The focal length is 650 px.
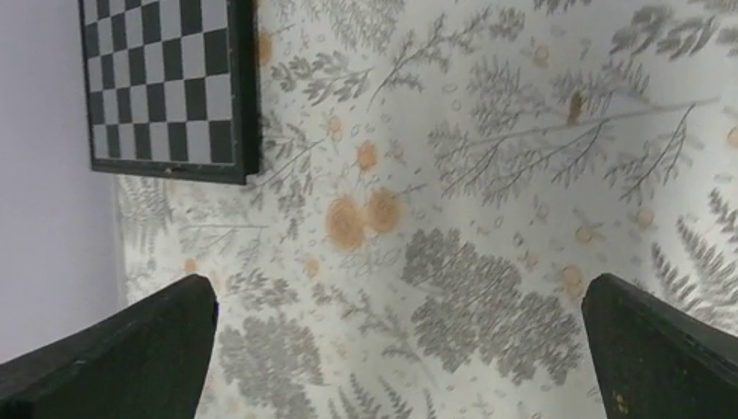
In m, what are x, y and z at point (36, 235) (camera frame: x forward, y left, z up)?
(0.779, 0.388, -0.031)

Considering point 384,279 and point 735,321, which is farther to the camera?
point 384,279

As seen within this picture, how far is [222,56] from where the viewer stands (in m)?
0.519

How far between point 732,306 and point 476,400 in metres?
0.166

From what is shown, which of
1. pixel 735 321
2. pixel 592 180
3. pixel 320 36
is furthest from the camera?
pixel 320 36

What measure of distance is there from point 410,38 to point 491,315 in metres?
0.176

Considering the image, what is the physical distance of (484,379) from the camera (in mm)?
390

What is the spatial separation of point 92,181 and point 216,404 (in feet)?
1.137

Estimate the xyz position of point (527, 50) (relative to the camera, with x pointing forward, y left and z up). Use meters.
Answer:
(0.343, -0.085, 0.085)

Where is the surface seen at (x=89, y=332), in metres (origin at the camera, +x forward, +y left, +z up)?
(0.107, 0.045, -0.020)

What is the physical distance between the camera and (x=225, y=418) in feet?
2.042

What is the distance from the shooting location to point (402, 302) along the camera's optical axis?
43.3cm

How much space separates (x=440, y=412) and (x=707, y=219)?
0.696 feet

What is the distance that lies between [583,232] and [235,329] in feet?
1.172

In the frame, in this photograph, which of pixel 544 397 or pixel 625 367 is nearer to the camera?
pixel 625 367

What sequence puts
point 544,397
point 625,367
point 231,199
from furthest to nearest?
point 231,199, point 544,397, point 625,367

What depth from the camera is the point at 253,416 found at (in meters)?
0.583

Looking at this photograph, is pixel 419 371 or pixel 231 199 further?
pixel 231 199

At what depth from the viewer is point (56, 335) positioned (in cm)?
80.8

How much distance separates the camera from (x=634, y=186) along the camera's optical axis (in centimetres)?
30.9

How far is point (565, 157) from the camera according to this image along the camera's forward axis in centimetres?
33.4

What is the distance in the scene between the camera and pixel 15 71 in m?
0.747

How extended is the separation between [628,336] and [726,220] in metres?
0.196
